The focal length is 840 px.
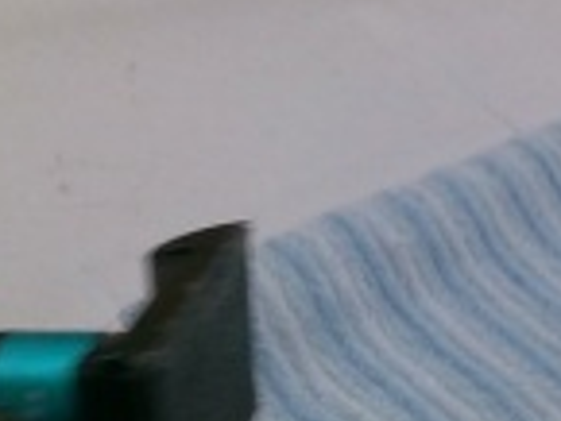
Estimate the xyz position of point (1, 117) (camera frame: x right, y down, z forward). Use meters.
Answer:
(-0.075, -0.025, 0.244)

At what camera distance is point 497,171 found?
0.24 meters

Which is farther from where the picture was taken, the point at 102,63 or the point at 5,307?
the point at 102,63

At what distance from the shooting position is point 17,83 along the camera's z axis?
0.842 feet

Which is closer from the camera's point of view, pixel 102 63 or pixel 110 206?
pixel 110 206

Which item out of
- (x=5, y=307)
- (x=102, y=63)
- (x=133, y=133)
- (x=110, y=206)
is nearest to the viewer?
(x=5, y=307)

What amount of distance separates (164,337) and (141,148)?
172 mm

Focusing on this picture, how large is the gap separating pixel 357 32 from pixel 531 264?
0.434ft

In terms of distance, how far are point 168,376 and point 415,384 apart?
0.13 m

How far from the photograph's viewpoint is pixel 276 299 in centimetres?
19.8

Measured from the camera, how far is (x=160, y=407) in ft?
0.24

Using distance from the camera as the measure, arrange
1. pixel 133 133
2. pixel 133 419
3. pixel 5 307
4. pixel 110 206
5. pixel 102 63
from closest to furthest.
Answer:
pixel 133 419 → pixel 5 307 → pixel 110 206 → pixel 133 133 → pixel 102 63

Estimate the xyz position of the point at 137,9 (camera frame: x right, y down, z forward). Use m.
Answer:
(-0.049, -0.070, 0.304)

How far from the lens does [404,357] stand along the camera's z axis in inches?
7.88

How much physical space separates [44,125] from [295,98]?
80 mm

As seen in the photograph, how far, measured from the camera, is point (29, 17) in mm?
287

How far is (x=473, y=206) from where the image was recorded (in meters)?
0.23

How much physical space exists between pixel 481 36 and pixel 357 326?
0.19 m

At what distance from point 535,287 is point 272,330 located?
80 millimetres

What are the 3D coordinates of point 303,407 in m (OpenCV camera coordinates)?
(0.005, 0.043, 0.184)

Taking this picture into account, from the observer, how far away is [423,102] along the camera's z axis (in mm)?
297

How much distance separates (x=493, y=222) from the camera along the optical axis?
0.24 meters

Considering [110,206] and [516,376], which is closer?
[516,376]
